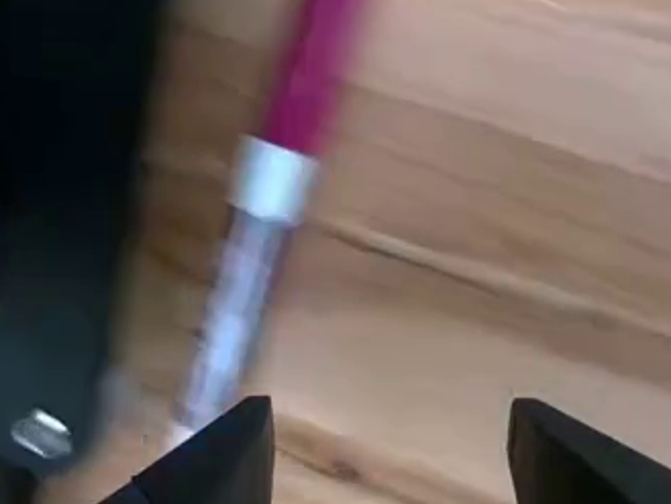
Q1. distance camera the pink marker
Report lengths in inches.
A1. Estimated at 4.7 inches.

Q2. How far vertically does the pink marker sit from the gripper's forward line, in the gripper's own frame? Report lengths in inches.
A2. 1.7 inches up relative to the gripper axis.

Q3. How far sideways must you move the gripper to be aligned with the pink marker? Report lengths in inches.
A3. Roughly 0.8 inches to the left for the pink marker.

